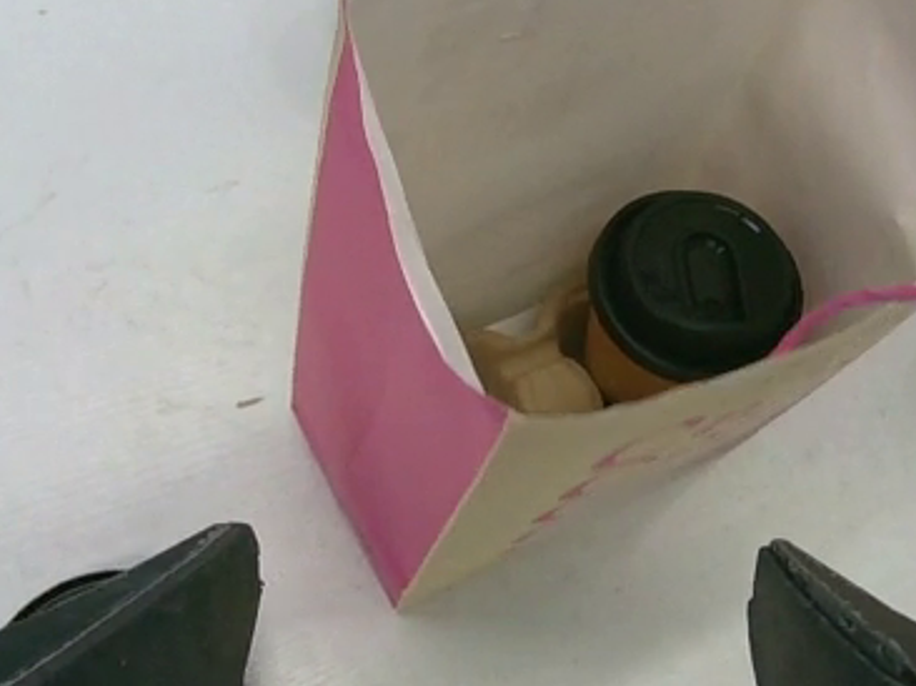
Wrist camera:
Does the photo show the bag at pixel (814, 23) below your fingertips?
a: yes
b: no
b
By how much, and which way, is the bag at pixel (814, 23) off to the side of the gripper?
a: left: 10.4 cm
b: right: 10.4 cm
b
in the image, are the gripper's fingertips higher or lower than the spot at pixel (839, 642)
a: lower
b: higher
b
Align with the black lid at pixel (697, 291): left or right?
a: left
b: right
b
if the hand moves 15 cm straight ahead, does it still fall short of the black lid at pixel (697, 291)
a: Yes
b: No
a
